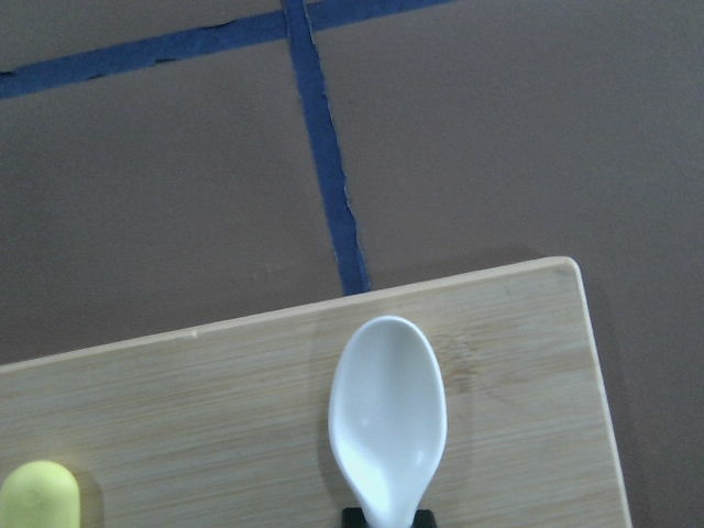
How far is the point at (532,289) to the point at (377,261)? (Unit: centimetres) Approximately 5cm
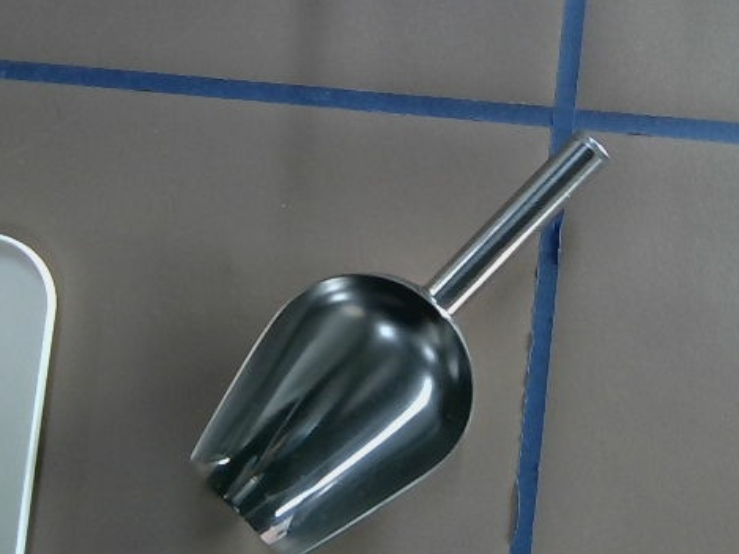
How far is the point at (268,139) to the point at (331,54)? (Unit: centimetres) Approximately 5cm
